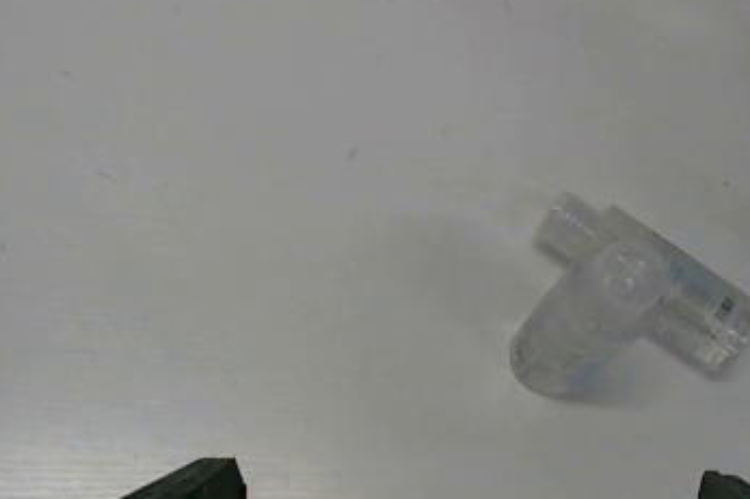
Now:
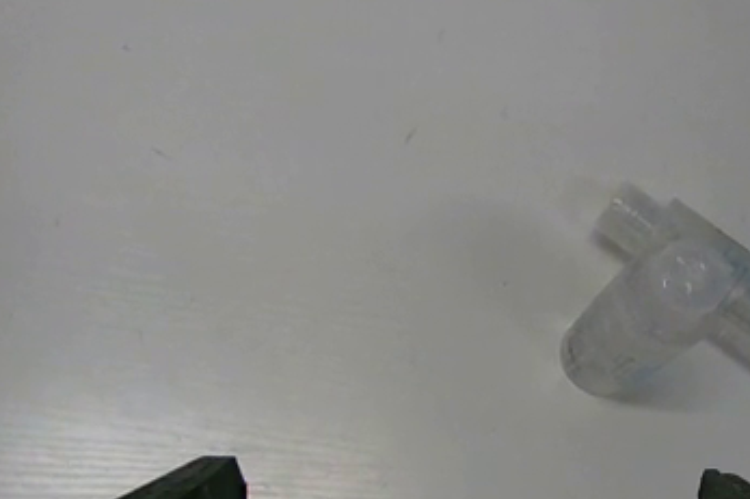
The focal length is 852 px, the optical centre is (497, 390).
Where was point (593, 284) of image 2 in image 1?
[537, 288]
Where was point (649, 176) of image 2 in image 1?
[585, 184]
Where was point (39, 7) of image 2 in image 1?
out of view
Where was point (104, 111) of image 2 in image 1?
[46, 135]
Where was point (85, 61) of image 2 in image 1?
[24, 86]
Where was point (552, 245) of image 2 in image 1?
[495, 253]
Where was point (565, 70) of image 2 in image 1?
[500, 86]
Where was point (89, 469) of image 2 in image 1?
[45, 491]
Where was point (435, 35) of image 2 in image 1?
[373, 55]
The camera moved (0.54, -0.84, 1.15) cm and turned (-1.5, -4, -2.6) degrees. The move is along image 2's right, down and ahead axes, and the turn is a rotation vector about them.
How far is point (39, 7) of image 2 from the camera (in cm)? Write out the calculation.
In image 1: out of view, so can't triangulate
Estimated depth: about 39.5 cm
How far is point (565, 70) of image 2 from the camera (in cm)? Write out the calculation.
In image 1: (500, 86)
Lens distortion: small
Without the rotation = (500, 86) rotated by (1.5, 4, 2.6) degrees = (574, 61)
Parallax in x = 574 - 565 = 9 px, too small to triangulate
Estimated depth: about 43.4 cm
